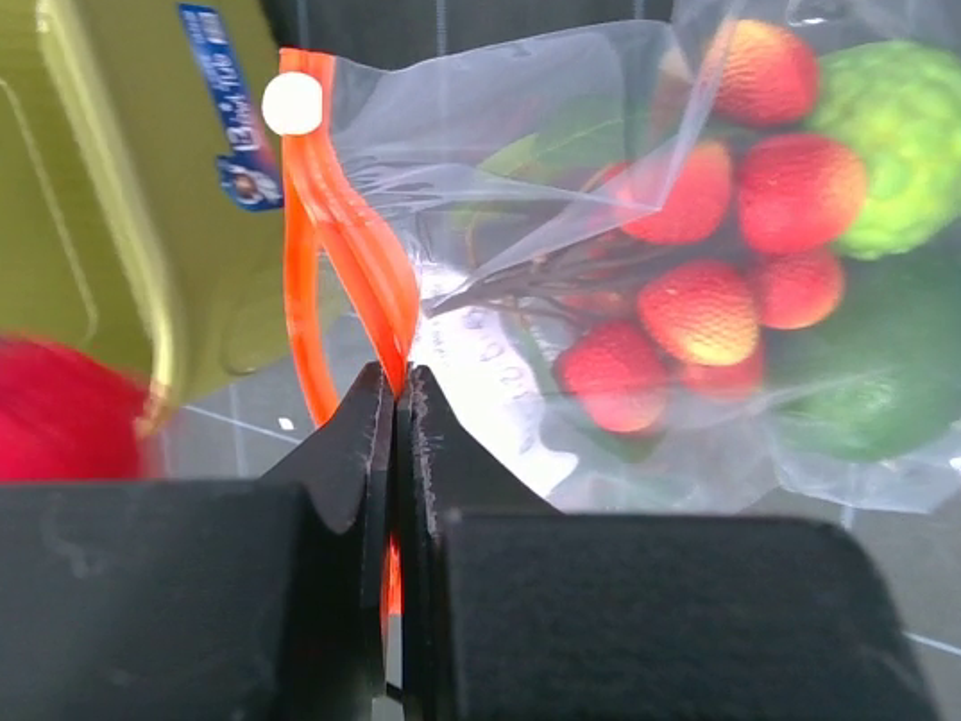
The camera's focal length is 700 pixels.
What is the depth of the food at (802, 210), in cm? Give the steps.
Real size ≈ 4.5 cm
Edges: (802, 135), (802, 251)
Apparent size = 251 − 135 = 116 px
Depth = focal length × real size / apparent size = 700 × 4.5 / 116 = 27.2 cm
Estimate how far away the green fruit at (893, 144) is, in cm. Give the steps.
Real size ≈ 8.0 cm
Edges: (893, 42), (893, 253)
Apparent size = 253 − 42 = 211 px
Depth = focal length × real size / apparent size = 700 × 8.0 / 211 = 26.5 cm
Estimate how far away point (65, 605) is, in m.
0.031
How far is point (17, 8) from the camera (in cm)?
54.1
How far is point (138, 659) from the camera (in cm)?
2.9
